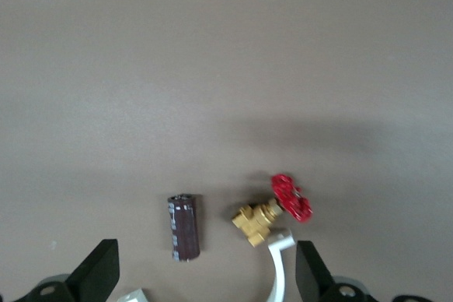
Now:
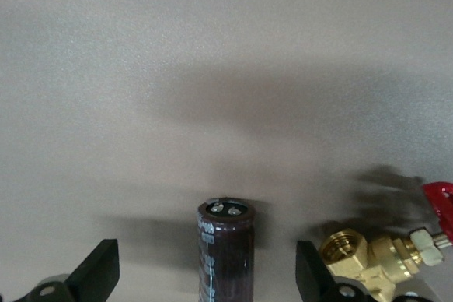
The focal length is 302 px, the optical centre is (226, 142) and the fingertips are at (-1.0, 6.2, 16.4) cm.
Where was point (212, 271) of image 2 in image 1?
[174, 227]
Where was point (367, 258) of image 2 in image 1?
[249, 215]
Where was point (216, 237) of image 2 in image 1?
[175, 210]
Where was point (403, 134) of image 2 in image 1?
[267, 154]
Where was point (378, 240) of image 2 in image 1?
[255, 206]
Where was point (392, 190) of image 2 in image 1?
[266, 183]
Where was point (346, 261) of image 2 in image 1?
[239, 217]
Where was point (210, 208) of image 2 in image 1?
[173, 198]
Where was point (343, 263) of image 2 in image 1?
[238, 218]
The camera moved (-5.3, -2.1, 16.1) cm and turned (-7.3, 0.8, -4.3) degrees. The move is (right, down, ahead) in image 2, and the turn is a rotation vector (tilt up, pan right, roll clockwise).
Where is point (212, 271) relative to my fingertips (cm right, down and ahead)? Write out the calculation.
In image 1: (174, 227)
Lens distortion: small
Without the rotation = (174, 227) rotated by (7.3, -0.8, 4.3) degrees = (166, 183)
Parallax in y = 183 - 271 = -88 px
Pixels from centre = 183 - 142 = 41 px
Depth = (focal length · move down - pixels from centre · move ahead) / parallax = (302 · (-2.1) - 41 · 16.1) / (-88) = (-634.2 - 660.1) / (-88) = -1294.3 / (-88) = 14.7 cm
Right of the camera = (x - centre x) · depth / focal length = (212 - 226) · 14.7 / 302 = -0.7 cm
Down from the camera = (y - centre y) · depth / focal length = (271 - 142) · 14.7 / 302 = 6.3 cm
Offset = (right, down, depth) - fingertips = (-0.7, 6.3, 14.7) - (-1.0, 6.2, 16.4) = (0.3, 0.1, -1.7) cm
Would closing now pinch that exact spot? yes
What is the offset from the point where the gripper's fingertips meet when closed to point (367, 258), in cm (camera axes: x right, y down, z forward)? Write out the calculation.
In image 1: (249, 215)
Lens distortion: small
Without the rotation = (249, 215) rotated by (7.3, -0.8, 4.3) degrees = (240, 177)
Parallax in x = 240 - 367 = -127 px
Pixels from centre = 240 - 226 = 14 px
Depth = (focal length · move right - pixels from centre · move ahead) / parallax = (302 · (-5.3) - 14 · 16.1) / (-127) = (-1600.6 - 225.4) / (-127) = -1826 / (-127) = 14.4 cm
Right of the camera = (x - centre x) · depth / focal length = (367 - 226) · 14.4 / 302 = 6.7 cm
Down from the camera = (y - centre y) · depth / focal length = (258 - 142) · 14.4 / 302 = 5.5 cm
Offset = (right, down, depth) - fingertips = (6.7, 5.5, 14.4) - (-1.0, 6.2, 16.4) = (7.7, -0.7, -2.0) cm
Would closing now pinch that exact spot? no
